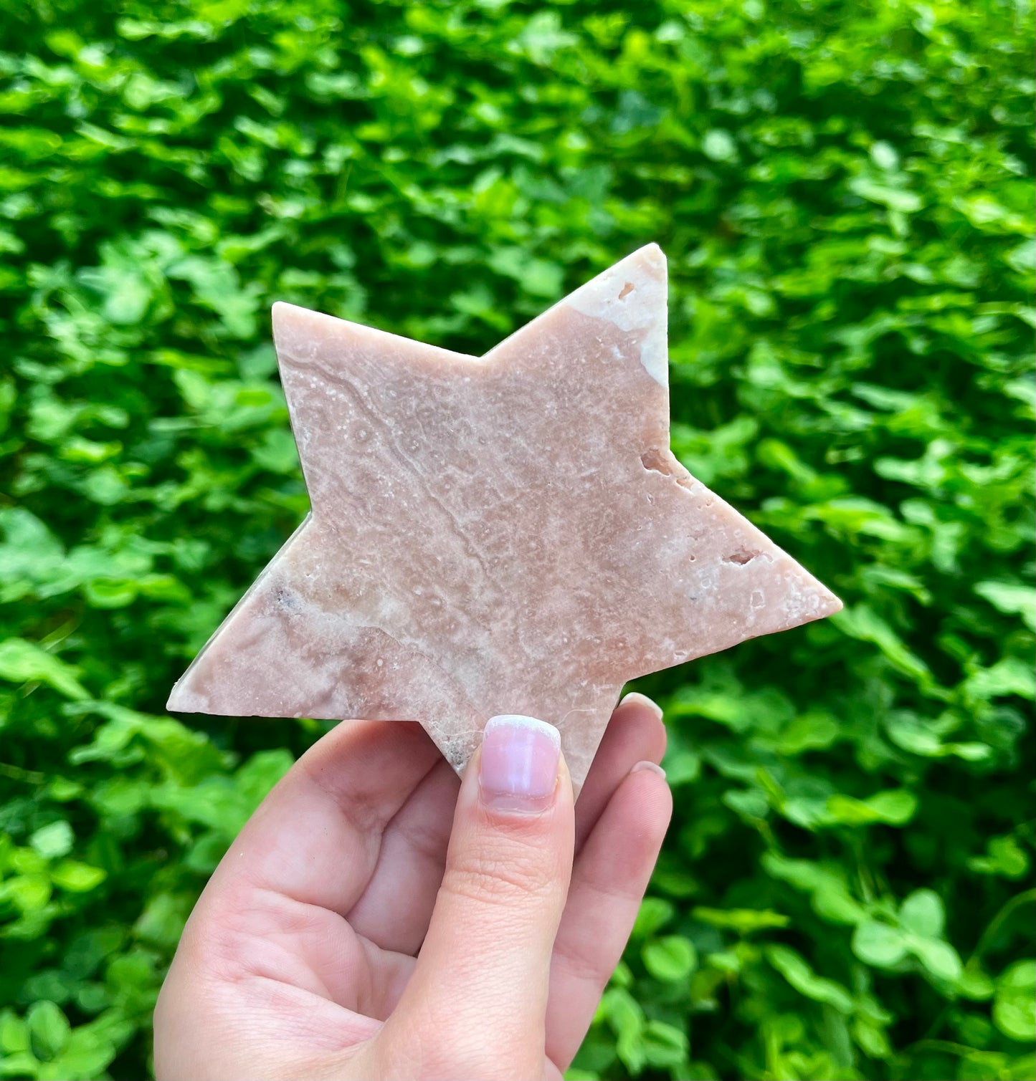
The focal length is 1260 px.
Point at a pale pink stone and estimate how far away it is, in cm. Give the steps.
Location: (493, 531)
Opposite edges: (174, 688), (704, 488)
Span in the image = sqrt((704 - 174)**2 + (688 - 488)**2) = 566 px
Actual span ~ 8.5 cm
Distance from the camera = focal length * actual span / span in the image = 1260 * 8.5 / 566 = 18.9 cm
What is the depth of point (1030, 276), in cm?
27.6
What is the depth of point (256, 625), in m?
0.18
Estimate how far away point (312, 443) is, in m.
0.19
